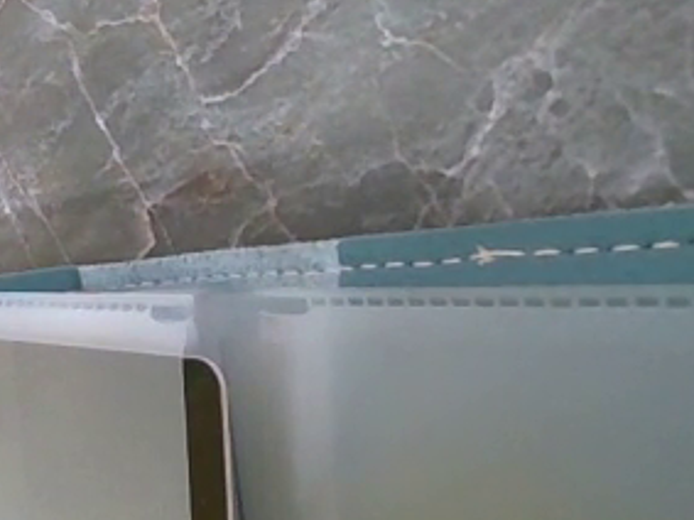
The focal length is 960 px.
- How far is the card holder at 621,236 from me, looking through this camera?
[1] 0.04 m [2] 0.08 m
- [2]
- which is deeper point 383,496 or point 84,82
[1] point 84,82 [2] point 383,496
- [1]
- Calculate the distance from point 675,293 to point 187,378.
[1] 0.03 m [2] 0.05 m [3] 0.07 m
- [2]
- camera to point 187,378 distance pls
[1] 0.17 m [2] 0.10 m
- [2]
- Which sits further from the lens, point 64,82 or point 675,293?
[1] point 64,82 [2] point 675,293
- [1]
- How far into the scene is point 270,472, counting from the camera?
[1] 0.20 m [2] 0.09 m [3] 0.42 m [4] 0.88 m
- [2]
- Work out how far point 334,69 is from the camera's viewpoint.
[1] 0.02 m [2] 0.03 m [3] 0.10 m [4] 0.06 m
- [3]
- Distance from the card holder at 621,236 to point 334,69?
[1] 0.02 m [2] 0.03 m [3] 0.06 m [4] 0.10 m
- [2]
